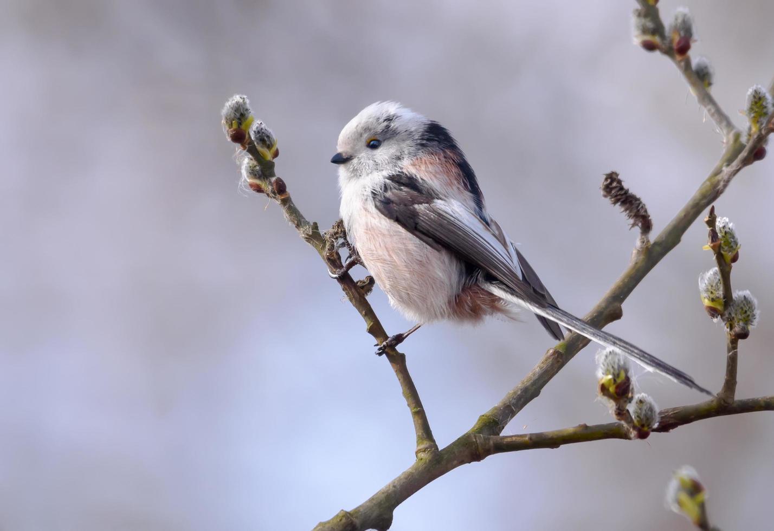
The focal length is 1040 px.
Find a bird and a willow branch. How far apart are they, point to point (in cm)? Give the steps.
Bird: at (442, 231), depth ≈ 32.8 cm
Willow branch: at (354, 299), depth ≈ 29.6 cm
Gap in the image plane ≈ 3.4 cm
Depth gap = 32.8 - 29.6 = 3.2 cm
Total distance = √(gap in the image plane² + depth gap²) = √(3.4² + 3.2²) = 4.7 cm
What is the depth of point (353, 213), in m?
0.339
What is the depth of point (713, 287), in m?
0.251
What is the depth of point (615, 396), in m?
0.228
